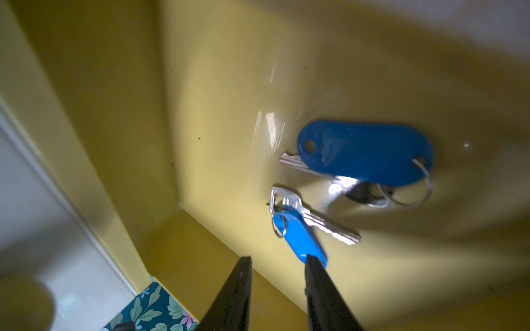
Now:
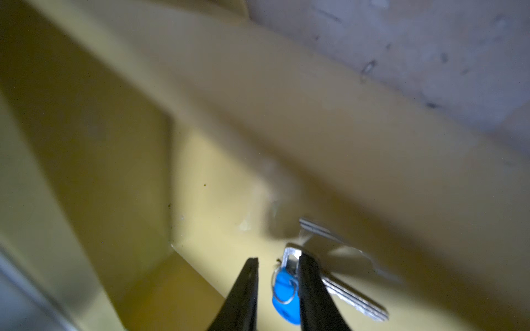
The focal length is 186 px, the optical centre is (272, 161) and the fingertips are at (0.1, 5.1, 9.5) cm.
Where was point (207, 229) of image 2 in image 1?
[208, 186]
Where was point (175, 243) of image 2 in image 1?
[182, 202]
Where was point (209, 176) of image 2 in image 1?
[204, 129]
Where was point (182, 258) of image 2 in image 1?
[189, 217]
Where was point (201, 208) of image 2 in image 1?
[199, 163]
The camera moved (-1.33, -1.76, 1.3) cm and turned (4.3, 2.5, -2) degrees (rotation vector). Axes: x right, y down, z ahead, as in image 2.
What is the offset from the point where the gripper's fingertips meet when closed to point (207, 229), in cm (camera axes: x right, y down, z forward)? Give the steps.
Same point in image 1: (208, 186)
Lens distortion: small, but non-square pixels can throw off triangulation
Depth ≈ 13.2 cm
Right of the camera ≈ -4.6 cm
Down from the camera ≈ 4.6 cm
Offset = (right, down, depth) - fingertips = (-4.6, 4.6, 13.2) - (0.1, 5.1, 9.5) = (-4.7, -0.5, 3.7) cm
Between the fingers? no
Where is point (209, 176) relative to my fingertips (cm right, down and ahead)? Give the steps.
Same point in image 1: (204, 129)
Lens distortion: small, but non-square pixels can throw off triangulation
Depth ≈ 10.6 cm
Right of the camera = (x - centre x) * depth / focal length = (209 - 272) * 10.6 / 186 = -3.6 cm
Down from the camera = (y - centre y) * depth / focal length = (176 - 161) * 10.6 / 186 = 0.9 cm
Offset = (right, down, depth) - fingertips = (-3.6, 0.9, 10.6) - (0.1, 5.1, 9.5) = (-3.7, -4.2, 1.1) cm
Between the fingers? no
